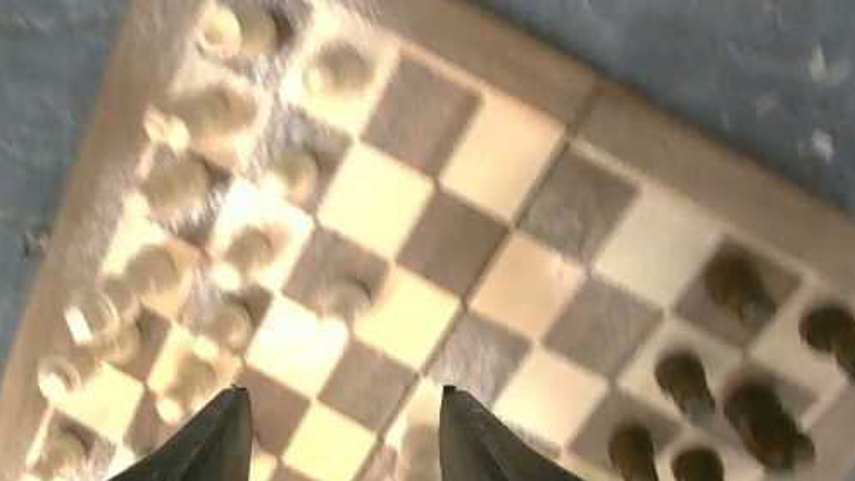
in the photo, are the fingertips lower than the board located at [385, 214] Yes.
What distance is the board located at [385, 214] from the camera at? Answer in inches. Roughly 9.8 inches.
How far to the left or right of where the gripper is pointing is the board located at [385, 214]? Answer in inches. 0.5 inches to the right to line up with the board located at [385, 214].
